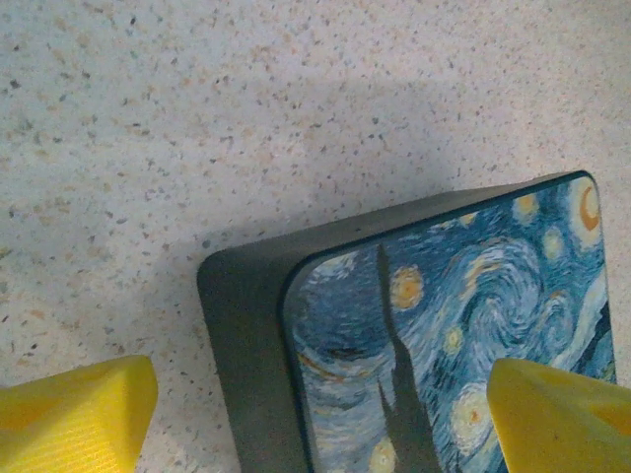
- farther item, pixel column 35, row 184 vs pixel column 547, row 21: Pixel column 547, row 21
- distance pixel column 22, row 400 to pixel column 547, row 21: 393 millimeters
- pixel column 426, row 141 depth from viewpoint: 224 millimeters
